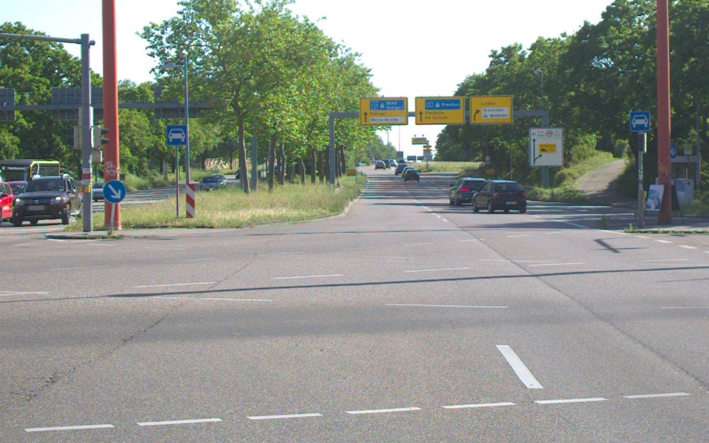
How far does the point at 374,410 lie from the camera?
1154 centimetres

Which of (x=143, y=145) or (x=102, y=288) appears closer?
(x=102, y=288)

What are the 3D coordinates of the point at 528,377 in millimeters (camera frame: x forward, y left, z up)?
(13190, -1339, -1195)

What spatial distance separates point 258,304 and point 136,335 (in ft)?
13.1

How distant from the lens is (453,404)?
39.1 ft

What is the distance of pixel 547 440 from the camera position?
402 inches

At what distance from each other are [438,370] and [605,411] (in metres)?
2.52

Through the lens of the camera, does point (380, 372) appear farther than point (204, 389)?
Yes

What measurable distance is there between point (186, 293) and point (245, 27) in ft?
192

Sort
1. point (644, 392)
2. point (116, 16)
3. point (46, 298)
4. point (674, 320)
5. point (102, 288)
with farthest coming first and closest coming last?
point (116, 16) → point (102, 288) → point (46, 298) → point (674, 320) → point (644, 392)

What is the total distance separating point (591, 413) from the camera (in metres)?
11.4

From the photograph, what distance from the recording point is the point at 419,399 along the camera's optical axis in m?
12.0

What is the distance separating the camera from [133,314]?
1902cm

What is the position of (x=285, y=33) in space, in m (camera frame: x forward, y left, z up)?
(79.72, 3.21, 8.69)

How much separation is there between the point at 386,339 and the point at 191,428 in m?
5.67

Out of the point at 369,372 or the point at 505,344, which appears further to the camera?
the point at 505,344

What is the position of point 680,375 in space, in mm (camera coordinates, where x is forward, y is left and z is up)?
(13482, -2567, -1207)

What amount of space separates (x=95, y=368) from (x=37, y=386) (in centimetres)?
112

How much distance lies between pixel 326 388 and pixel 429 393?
0.79 m

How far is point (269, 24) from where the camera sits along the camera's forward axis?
79804 millimetres

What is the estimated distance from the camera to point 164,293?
72.7 feet

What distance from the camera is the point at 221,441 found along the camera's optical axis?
33.4 feet

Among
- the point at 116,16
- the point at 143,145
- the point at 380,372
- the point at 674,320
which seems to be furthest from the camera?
the point at 116,16
